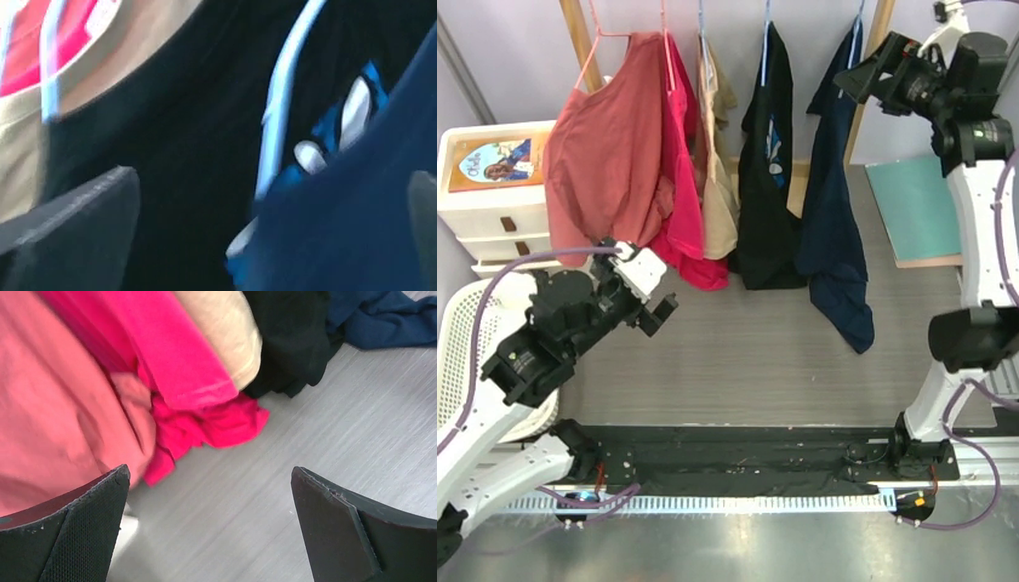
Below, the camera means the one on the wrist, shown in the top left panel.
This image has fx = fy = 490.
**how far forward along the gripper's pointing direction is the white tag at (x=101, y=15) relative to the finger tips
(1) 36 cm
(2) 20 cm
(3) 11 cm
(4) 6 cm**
2

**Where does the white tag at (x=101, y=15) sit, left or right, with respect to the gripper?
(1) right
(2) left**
2

